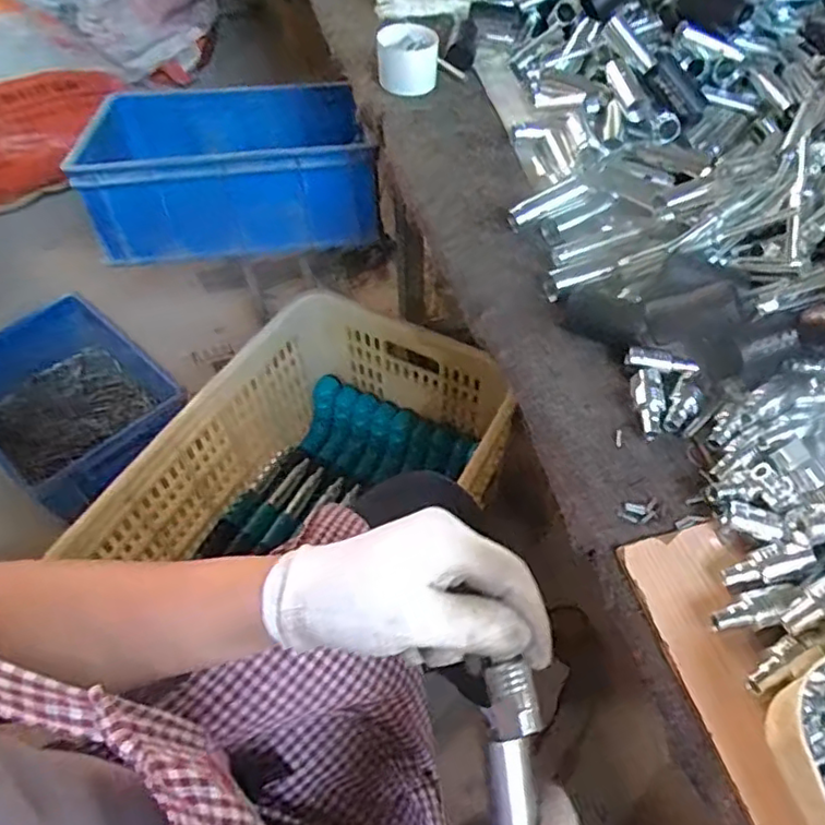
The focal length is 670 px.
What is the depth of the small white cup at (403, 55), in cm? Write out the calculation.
Edge pixels: (407, 21), (407, 98)
Real size ≈ 8.5 cm
Apparent size = 98 - 21 = 77 px
Distance = focal length * real size / apparent size = 670 * 8.5 / 77 = 74.0 cm
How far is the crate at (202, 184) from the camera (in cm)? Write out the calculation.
Edge pixels: (66, 178), (374, 162)
Real size ≈ 45.6 cm
Apparent size = sqrt((374 - 66)^2 + (178 - 162)^2) = 308 px
Distance = focal length * real size / apparent size = 670 * 45.6 / 308 = 99.2 cm
